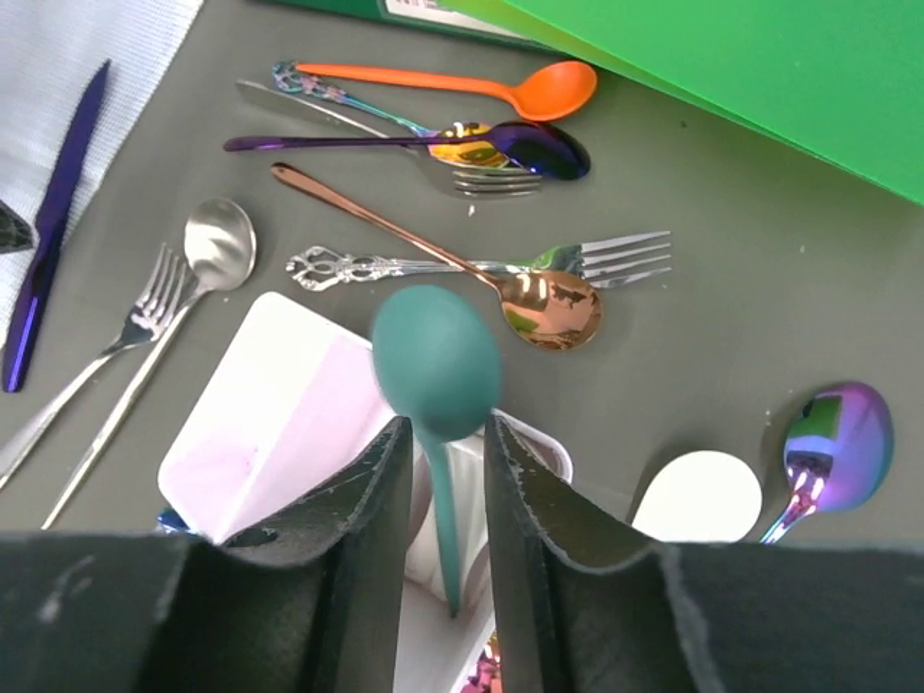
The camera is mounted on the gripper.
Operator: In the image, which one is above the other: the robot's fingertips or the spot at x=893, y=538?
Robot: The robot's fingertips
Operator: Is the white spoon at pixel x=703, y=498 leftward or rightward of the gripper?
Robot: Right
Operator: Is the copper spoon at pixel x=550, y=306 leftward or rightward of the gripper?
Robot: Right
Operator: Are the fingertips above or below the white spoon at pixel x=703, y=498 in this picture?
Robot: Above
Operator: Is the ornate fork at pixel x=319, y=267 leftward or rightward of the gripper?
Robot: Left
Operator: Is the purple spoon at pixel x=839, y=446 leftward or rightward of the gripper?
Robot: Right
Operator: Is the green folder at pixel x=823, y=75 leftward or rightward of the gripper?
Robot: Right
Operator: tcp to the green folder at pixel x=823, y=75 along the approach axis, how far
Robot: 12.5cm
